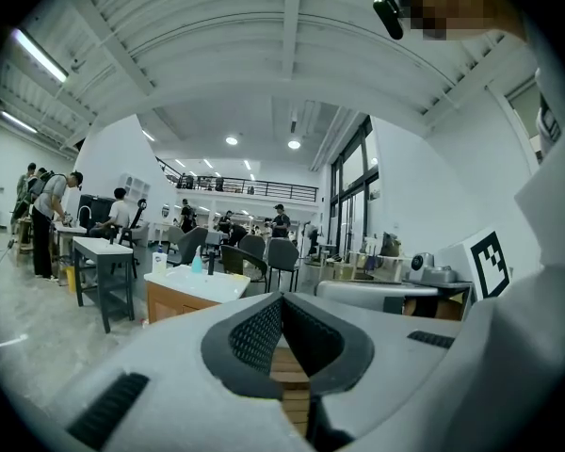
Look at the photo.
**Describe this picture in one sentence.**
A fisheye view past a gripper's dark jaws into a bright, white, high-ceilinged workspace with people, tables, chairs and an upper level with a railing.

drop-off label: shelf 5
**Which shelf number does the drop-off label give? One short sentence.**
The label gives shelf 5.

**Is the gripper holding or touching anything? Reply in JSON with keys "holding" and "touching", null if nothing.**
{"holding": null, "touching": null}

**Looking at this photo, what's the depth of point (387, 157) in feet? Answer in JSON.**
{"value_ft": 7.2}

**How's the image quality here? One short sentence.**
It's evenly lit but a bit soft, with strong fisheye distortion and dark corners.

